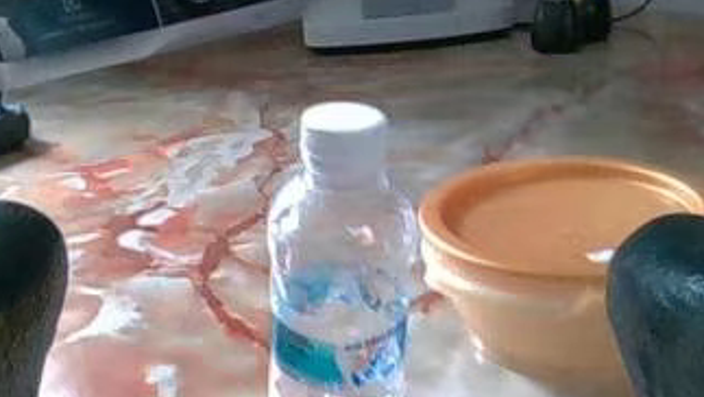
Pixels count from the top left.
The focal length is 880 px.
Euclidean distance the bottle at [343, 230] to the white cap at [343, 131]	3.3 centimeters
the white cap at [343, 131] camera distance	28.6 centimeters
the white cap at [343, 131] grip opening	2.7 centimeters
